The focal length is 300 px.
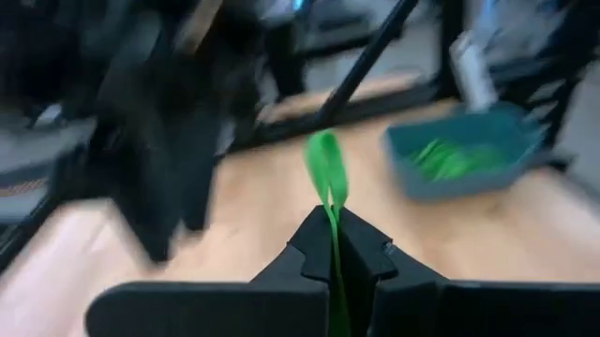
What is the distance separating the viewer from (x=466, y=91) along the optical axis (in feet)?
1.655

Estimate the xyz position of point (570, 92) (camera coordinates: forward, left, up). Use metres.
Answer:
(0.534, -0.476, 0.141)

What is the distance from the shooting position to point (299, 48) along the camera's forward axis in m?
0.787

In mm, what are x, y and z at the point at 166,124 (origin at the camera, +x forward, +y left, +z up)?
(137, 62, 22)

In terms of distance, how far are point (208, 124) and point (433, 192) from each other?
28.3 cm

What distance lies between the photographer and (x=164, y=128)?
0.136 metres

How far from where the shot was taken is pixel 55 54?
13.6cm

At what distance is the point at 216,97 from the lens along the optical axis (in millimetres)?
156

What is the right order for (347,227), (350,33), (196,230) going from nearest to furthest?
(347,227) → (196,230) → (350,33)

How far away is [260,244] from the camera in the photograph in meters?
0.359

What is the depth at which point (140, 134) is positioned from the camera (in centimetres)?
12.9

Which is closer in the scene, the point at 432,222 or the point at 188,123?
the point at 188,123

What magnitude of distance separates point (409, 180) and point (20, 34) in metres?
0.331

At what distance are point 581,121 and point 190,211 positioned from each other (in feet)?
6.914

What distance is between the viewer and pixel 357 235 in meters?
0.079

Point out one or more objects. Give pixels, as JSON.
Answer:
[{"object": "green rubber band", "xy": [327, 173]}]

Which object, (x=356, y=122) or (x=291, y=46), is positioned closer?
(x=356, y=122)

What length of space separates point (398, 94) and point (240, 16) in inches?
17.96
